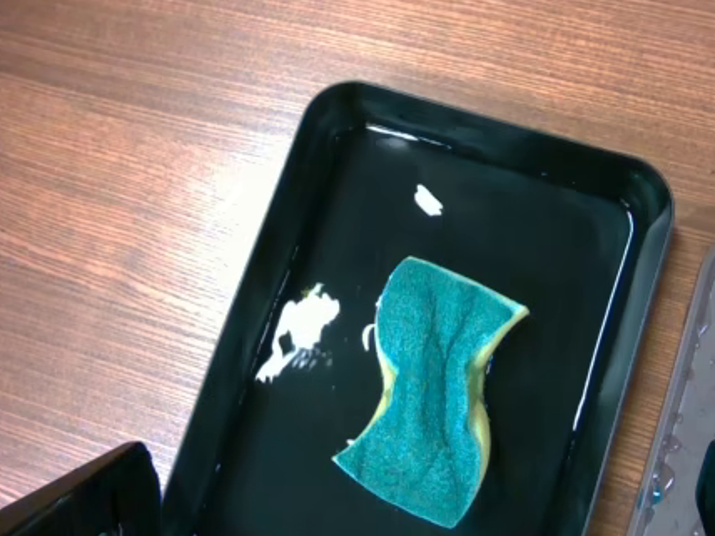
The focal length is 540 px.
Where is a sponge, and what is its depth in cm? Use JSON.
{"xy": [416, 456], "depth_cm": 25.4}
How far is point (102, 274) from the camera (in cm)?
31.6
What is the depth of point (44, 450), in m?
0.303
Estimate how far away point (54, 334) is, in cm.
31.3
